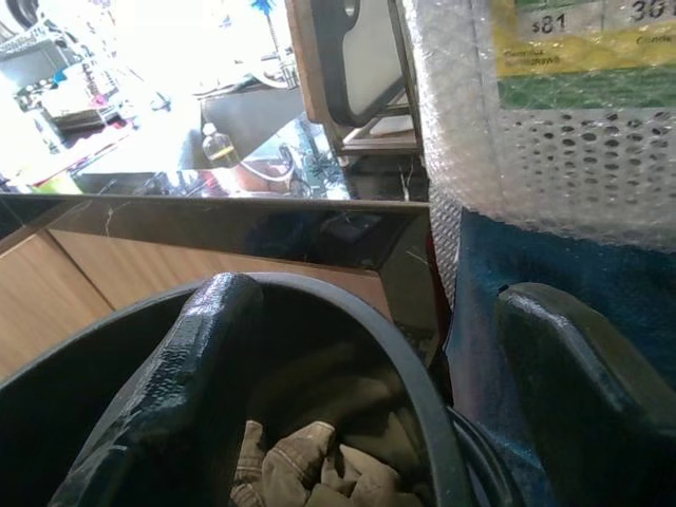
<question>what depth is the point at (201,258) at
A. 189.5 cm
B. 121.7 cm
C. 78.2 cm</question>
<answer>C. 78.2 cm</answer>
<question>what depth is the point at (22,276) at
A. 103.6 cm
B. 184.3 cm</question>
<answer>A. 103.6 cm</answer>
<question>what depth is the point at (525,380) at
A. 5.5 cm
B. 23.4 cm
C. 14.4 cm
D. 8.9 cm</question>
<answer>D. 8.9 cm</answer>
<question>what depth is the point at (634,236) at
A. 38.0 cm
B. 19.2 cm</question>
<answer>B. 19.2 cm</answer>
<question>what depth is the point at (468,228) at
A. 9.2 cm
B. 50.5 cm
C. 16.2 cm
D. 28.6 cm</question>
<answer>D. 28.6 cm</answer>
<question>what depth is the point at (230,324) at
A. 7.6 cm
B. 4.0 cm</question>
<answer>A. 7.6 cm</answer>
